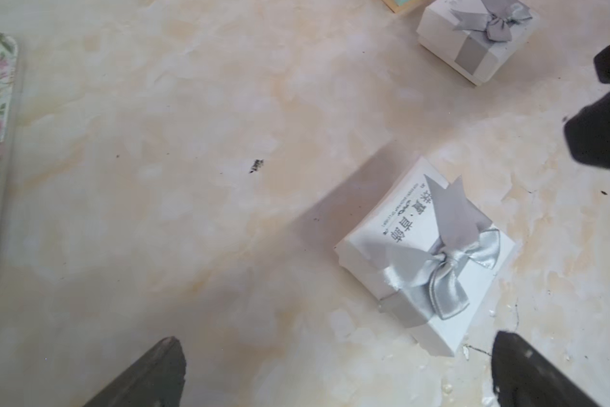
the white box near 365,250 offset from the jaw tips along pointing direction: 0.070 m.
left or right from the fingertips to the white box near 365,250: Right.
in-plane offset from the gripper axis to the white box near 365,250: Right by 0.015 m, then down by 0.021 m.
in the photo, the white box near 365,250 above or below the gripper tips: Above.
